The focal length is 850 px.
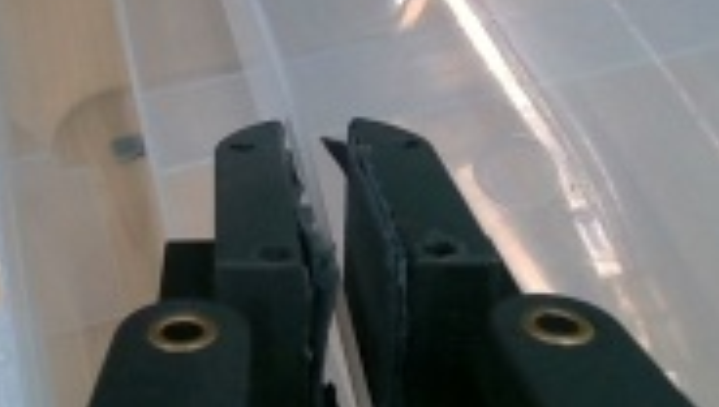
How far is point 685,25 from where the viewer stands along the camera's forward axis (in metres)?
0.26

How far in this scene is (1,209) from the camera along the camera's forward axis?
185 millimetres

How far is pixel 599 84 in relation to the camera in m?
0.26

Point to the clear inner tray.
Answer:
(670, 56)

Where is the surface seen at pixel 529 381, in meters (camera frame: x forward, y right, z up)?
(0.066, 0.012, -0.013)

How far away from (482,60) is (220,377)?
7.85 inches

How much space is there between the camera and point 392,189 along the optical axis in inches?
3.62

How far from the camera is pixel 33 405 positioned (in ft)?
0.54

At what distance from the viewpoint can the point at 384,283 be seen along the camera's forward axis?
0.275 feet

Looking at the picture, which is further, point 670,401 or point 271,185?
point 271,185

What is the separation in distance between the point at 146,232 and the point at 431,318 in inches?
8.90

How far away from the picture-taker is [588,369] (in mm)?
68

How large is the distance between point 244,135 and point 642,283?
162 mm

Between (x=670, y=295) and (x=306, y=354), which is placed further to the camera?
(x=670, y=295)

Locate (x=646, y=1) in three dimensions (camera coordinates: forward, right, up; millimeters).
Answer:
(262, 84, 60)

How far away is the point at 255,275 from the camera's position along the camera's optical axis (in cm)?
7.8

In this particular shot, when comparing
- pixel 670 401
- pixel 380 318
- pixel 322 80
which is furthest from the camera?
pixel 322 80

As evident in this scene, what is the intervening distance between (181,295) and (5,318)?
10.1 centimetres
